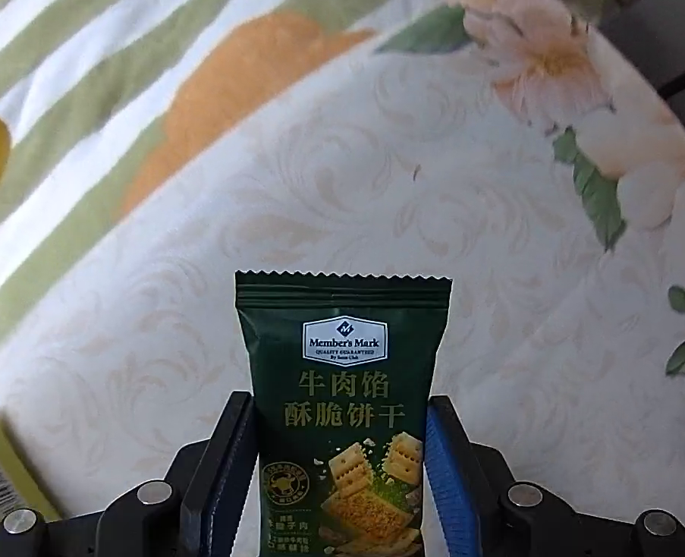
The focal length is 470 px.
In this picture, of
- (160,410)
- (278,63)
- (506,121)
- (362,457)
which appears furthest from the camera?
(278,63)

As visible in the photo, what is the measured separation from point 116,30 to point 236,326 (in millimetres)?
447

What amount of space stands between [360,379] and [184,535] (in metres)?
0.059

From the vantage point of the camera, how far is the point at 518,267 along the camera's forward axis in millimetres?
227

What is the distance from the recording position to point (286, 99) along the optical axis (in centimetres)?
25.0

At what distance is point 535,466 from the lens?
21.1cm

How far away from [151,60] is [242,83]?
0.149 m

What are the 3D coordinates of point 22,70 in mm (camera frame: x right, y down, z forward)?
(-395, -260, 435)

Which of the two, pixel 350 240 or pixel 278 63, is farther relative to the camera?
pixel 278 63

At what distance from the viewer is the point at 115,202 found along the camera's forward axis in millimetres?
412

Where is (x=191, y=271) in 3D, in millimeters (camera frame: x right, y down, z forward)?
(-75, -4, 224)

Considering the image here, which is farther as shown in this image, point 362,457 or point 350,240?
point 350,240

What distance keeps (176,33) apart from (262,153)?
33.8cm

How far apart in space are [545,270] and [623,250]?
5.4 cm

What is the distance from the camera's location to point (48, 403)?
0.684 feet

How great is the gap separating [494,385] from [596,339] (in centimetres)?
6.4

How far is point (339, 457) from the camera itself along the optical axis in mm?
113

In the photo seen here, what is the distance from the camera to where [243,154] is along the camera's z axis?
0.781ft

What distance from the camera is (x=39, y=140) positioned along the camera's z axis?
0.426 meters

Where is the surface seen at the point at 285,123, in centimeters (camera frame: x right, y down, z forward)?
(-3.0, -8.4, 24.1)

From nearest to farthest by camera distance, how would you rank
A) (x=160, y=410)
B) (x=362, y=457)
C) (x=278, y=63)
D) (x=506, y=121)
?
(x=362, y=457) < (x=160, y=410) < (x=506, y=121) < (x=278, y=63)

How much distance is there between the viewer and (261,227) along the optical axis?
229 mm
